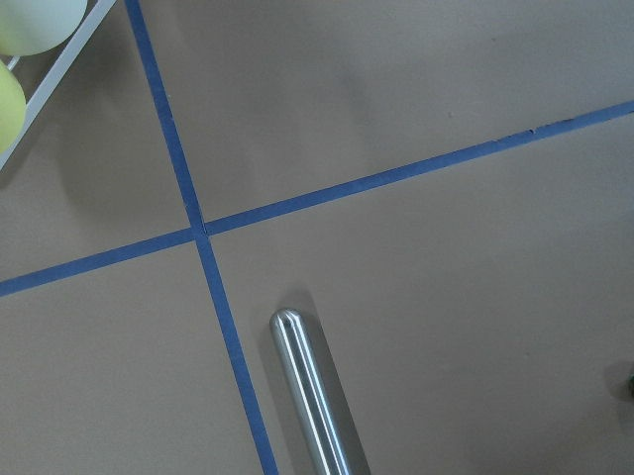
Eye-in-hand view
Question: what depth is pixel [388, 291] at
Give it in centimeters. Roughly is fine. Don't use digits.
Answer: thirty-four centimetres

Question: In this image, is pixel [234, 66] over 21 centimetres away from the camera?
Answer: yep

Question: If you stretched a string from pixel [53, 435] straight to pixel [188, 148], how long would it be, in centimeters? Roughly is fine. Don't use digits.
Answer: twenty-two centimetres

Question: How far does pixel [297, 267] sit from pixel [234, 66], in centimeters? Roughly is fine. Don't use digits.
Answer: fifteen centimetres

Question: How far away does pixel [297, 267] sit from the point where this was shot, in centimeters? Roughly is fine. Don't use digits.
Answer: thirty-three centimetres

